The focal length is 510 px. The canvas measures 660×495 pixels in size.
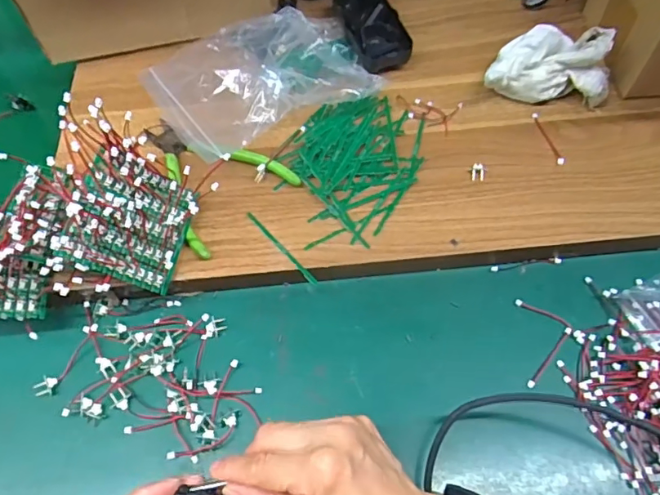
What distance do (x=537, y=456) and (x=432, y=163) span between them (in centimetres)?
24.0

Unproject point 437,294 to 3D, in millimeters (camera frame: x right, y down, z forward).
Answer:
(86, 38, 411)

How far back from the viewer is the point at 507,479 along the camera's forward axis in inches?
13.79

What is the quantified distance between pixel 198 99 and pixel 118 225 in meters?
0.169

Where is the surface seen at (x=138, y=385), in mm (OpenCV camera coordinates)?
(-143, 103, 382)

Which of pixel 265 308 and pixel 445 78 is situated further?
pixel 445 78

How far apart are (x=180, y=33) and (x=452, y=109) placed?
28.1 cm

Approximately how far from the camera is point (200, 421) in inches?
14.44

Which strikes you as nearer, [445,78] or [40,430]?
[40,430]

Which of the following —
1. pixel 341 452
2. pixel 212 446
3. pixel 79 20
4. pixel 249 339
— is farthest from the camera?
pixel 79 20

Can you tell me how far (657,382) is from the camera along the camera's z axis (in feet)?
1.184

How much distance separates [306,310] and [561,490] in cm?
21.8

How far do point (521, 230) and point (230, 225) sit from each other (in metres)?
0.234

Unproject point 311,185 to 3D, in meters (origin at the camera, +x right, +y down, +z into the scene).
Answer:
(-0.015, -0.052, 0.429)

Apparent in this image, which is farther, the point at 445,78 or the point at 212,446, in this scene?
the point at 445,78

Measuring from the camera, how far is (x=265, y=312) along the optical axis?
1.345ft

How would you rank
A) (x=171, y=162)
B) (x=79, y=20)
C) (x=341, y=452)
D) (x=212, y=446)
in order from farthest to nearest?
(x=79, y=20) > (x=171, y=162) > (x=212, y=446) > (x=341, y=452)

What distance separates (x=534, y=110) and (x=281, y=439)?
1.185 ft

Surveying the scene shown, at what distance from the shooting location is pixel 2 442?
367 millimetres

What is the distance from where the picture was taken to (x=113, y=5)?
0.487 meters

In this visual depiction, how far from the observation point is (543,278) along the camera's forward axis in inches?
16.36

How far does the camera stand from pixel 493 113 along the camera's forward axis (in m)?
0.469

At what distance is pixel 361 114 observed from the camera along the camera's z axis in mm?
465
